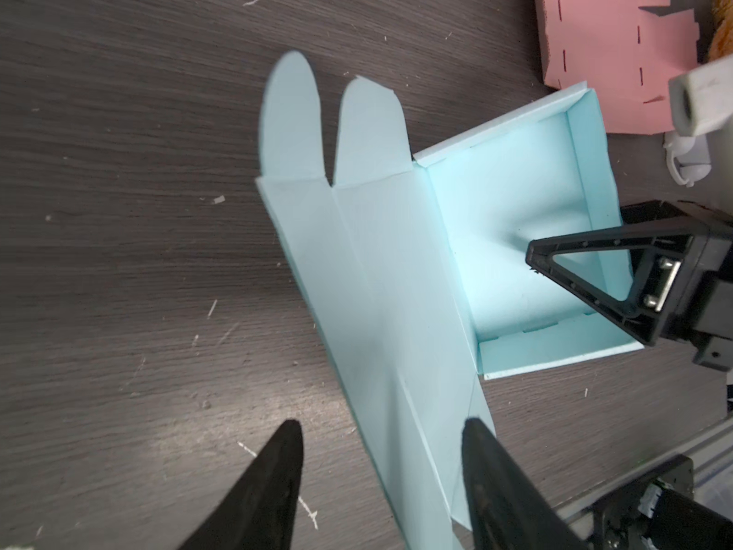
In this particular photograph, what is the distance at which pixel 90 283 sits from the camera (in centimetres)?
15.8

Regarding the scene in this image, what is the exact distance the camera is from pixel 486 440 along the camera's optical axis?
82 mm

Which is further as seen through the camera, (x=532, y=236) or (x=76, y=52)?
(x=532, y=236)

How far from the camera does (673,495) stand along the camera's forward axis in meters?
0.33

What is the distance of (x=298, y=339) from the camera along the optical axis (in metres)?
0.20

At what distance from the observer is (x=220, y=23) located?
0.17 m

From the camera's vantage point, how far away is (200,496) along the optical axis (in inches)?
7.13

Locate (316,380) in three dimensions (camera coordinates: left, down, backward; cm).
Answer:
(3.1, 6.3, -20.4)

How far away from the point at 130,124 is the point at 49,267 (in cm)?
7.5

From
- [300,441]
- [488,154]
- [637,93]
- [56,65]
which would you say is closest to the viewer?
[300,441]

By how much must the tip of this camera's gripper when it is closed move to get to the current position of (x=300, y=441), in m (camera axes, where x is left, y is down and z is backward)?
(0.024, 0.002, -0.003)

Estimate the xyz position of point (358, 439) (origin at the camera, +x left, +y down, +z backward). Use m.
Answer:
(0.005, 0.106, -0.218)

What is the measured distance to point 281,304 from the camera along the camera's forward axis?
19.3 centimetres

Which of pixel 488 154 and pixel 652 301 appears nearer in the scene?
pixel 652 301

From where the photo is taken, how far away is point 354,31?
203 millimetres

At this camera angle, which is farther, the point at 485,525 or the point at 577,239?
the point at 577,239

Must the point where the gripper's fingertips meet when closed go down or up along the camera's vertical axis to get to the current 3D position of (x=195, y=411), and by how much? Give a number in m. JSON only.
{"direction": "down", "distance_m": 0.023}

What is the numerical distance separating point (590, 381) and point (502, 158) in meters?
0.25

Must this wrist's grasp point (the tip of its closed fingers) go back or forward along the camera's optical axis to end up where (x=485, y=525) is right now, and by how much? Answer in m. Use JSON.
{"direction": "back", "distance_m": 0.017}

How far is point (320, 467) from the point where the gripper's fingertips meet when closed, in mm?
136

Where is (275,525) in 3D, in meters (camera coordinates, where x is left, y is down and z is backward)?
(0.023, 0.059, -0.081)

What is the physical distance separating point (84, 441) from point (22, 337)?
0.177 ft

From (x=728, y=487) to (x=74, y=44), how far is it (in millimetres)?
843

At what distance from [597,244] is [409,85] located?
0.16 m

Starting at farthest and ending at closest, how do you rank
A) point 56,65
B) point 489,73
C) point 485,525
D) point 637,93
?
point 637,93
point 489,73
point 56,65
point 485,525

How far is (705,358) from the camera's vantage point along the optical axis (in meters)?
0.15

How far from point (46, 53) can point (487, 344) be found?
30.3 centimetres
